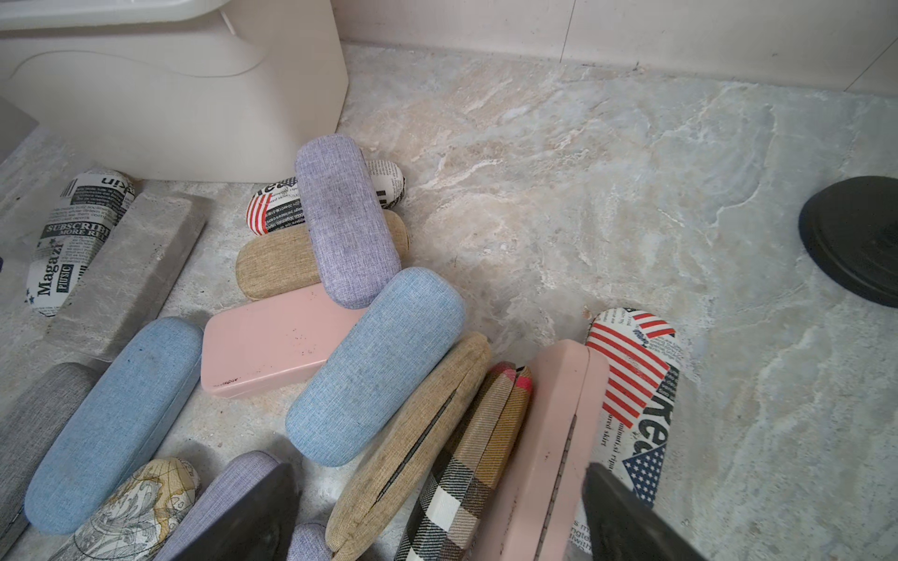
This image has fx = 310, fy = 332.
[request] Which half of the picture would contain the smooth pink case at pixel <269, 341>, left or right, after a flip that keeps the left and right edges where they are?
[reply] left
[request] Is a small rightward camera yaw a good way to centre the smooth pink case at pixel <269, 341>?
[reply] no
